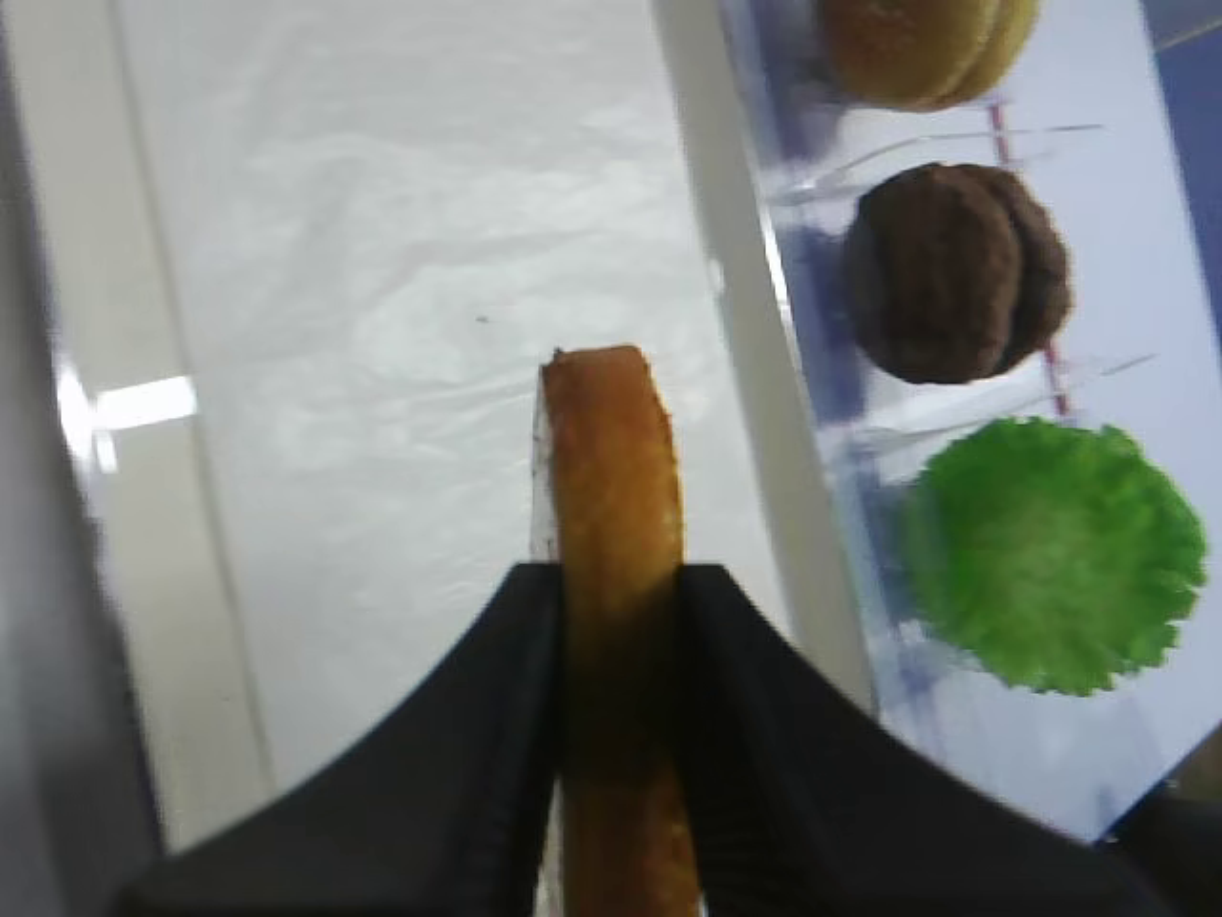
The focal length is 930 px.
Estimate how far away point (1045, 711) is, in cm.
47.4
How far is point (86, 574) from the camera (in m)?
0.251
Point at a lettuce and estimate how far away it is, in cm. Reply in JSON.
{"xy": [1054, 553], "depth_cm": 38.5}
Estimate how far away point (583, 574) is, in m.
0.111
